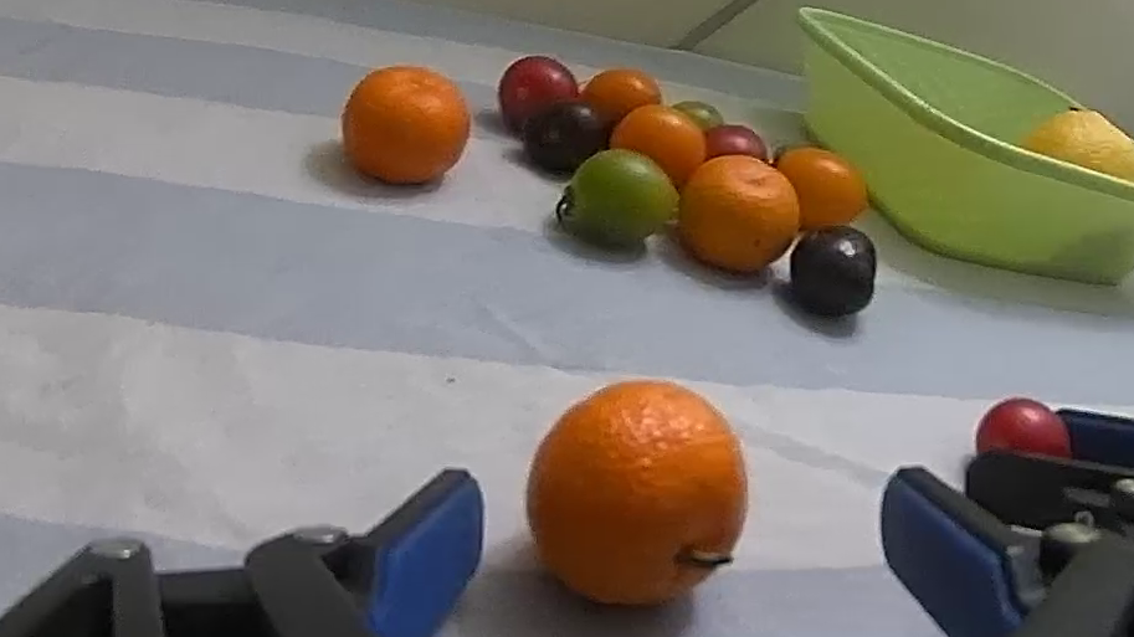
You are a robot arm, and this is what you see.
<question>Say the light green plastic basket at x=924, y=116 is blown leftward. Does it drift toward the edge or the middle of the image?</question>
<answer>the middle</answer>
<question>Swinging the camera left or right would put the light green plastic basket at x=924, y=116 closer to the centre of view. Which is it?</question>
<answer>right</answer>
